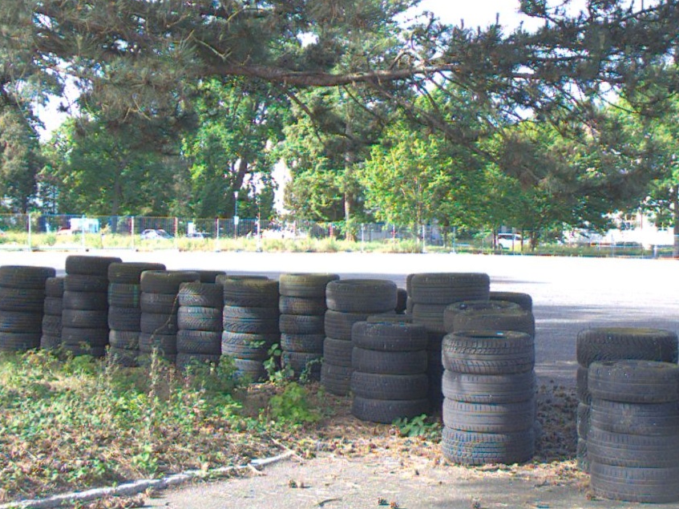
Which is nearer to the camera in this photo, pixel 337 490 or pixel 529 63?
pixel 337 490

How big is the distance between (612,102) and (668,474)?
3.92m

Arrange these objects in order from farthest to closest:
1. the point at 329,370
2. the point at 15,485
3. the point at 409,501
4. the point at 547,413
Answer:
the point at 329,370 → the point at 547,413 → the point at 409,501 → the point at 15,485

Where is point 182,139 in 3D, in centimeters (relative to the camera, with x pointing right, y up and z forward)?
(-178, 125, 1465)

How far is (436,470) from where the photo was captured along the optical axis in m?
8.39

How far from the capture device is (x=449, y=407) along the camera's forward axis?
34.3ft

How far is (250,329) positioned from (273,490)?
4.70 m

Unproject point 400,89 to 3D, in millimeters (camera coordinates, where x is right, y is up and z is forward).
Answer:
(557, 1443, 11841)

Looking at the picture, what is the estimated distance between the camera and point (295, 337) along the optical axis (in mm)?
12299

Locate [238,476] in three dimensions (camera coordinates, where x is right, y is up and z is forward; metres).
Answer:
(-0.62, -1.30, 7.98)

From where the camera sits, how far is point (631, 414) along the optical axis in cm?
746

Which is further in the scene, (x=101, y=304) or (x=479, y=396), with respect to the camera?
(x=101, y=304)

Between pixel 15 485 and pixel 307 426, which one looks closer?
pixel 15 485

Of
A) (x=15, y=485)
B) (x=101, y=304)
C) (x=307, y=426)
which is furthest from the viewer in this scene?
(x=101, y=304)

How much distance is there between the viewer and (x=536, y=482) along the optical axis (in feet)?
26.0

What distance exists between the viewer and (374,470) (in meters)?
8.38

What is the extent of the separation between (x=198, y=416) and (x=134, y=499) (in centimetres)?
179

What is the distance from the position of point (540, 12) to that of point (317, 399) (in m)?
3.85

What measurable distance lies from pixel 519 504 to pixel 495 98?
13.6 ft

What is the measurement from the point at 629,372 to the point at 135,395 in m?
4.60

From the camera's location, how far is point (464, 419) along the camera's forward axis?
8.65m

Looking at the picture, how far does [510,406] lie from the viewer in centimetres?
853

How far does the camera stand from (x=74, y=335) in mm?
14170
